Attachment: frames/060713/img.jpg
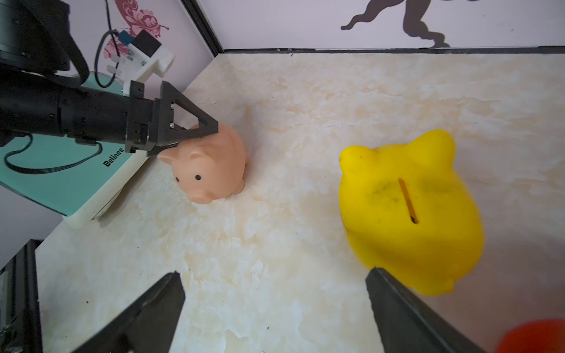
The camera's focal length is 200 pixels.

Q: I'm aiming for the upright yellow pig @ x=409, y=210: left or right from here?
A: Right.
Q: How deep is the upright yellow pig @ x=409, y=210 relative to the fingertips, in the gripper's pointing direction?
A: 4.8 cm.
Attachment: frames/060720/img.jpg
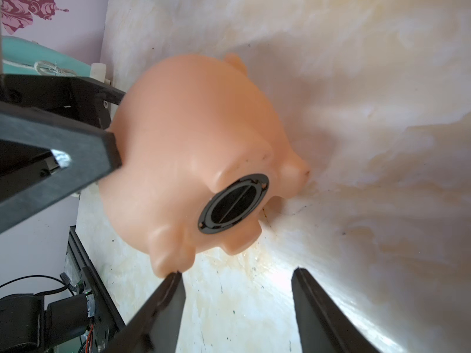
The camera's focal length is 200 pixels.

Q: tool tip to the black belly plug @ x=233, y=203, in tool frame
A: Left: 0.3 cm, up: 2.7 cm and forward: 2.2 cm.
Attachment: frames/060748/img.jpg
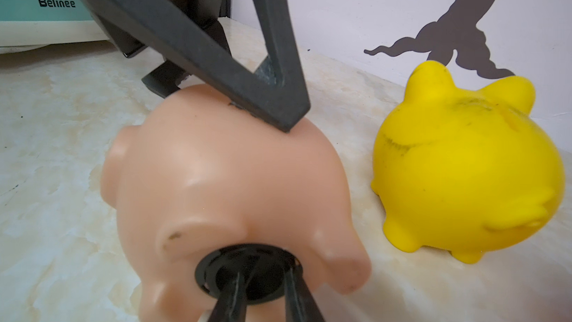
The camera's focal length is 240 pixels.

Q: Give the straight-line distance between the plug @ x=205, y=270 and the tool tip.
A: 2.7 cm.
